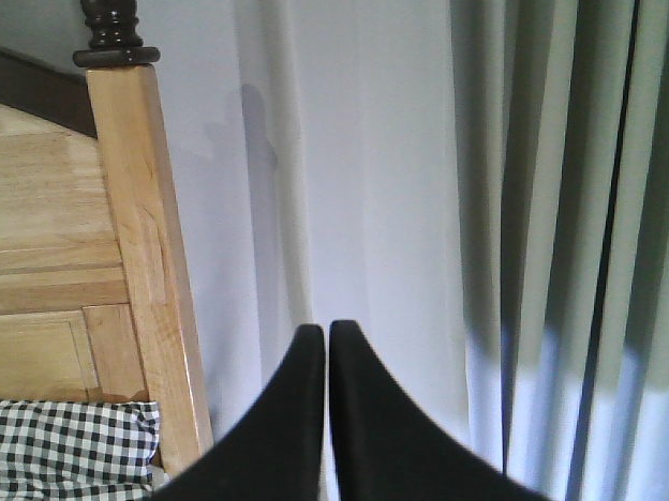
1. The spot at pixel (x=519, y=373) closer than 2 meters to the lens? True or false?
true
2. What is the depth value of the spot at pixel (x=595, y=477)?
103.1 centimeters
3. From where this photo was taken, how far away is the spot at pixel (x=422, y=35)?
70.3 centimeters
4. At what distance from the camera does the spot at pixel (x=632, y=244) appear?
86.9 centimeters
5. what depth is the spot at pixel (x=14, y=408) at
72.1 centimeters
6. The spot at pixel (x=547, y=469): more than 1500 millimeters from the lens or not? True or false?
false
